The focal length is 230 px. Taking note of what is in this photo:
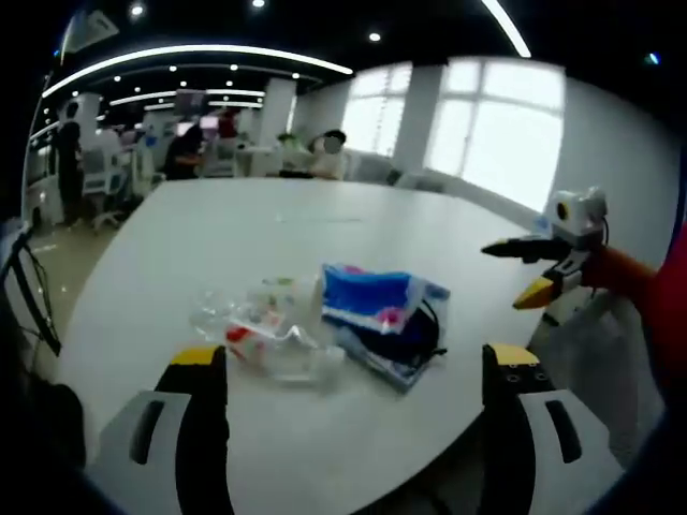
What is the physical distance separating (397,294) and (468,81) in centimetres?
320.3

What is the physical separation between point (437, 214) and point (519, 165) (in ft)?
5.719

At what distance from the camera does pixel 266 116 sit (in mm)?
4637

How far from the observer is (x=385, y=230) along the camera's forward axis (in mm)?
662

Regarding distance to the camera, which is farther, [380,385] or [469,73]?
[469,73]

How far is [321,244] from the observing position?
19.50 inches

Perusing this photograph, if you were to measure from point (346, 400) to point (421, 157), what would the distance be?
320.0cm

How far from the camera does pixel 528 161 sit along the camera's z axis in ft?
5.673

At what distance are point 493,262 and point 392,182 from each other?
7.376ft

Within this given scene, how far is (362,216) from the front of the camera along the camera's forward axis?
0.746m

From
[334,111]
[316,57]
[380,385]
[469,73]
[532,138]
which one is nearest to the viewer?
[380,385]

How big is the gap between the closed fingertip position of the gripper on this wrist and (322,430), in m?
0.114

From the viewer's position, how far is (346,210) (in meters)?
0.762

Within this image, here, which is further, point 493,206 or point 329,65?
point 329,65

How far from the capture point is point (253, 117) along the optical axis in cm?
468.2

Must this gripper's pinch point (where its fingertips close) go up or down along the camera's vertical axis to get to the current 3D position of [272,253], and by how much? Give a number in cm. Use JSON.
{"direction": "up", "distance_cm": 4.7}

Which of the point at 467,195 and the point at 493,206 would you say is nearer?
the point at 493,206

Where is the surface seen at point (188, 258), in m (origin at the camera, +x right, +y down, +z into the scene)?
(-0.297, 0.011, 0.334)

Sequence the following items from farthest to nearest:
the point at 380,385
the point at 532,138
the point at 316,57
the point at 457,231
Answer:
1. the point at 316,57
2. the point at 532,138
3. the point at 457,231
4. the point at 380,385

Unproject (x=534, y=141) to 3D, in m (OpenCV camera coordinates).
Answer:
(1.910, -1.168, 1.613)

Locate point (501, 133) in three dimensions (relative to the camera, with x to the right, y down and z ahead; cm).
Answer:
(168.2, -133.7, 191.1)

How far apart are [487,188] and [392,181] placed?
1165mm

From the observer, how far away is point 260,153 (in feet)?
9.031

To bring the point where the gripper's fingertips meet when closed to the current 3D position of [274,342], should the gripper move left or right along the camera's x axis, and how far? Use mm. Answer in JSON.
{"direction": "left", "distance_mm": 70}

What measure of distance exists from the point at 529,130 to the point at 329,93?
4555mm

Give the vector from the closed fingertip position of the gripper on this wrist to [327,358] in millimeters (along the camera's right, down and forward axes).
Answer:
(-21, 49, 71)

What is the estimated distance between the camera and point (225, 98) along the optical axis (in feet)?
14.009
